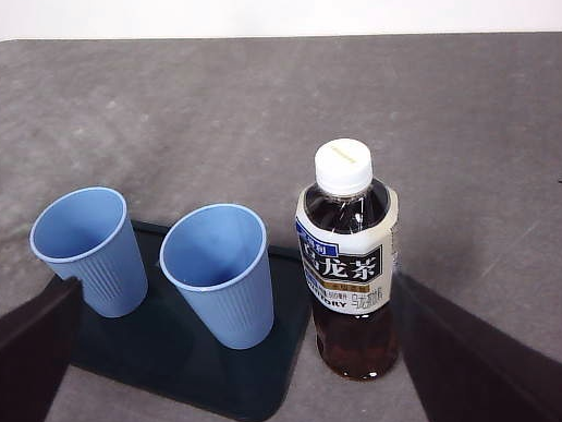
Turning the picture 90 degrees anticlockwise into portrait, which half would hold the dark tray located at (158, 349), the top or bottom? -> Bottom
Should someone behind the camera, looking the same way, grab the dark tray located at (158, 349) with their right or left hand if they want to reach across their body? -> Right
